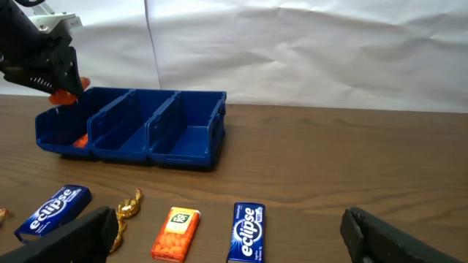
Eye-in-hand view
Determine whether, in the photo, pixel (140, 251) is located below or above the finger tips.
In the photo, pixel (140, 251) is below the finger tips.
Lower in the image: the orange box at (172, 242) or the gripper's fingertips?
The orange box at (172, 242) is lower in the image.
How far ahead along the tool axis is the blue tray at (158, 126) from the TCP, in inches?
Approx. 10.9 inches.
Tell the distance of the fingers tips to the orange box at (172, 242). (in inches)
Something like 7.8 inches.
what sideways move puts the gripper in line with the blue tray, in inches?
Best guess: 5.0 inches left.
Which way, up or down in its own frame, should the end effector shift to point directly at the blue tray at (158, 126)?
It's down.
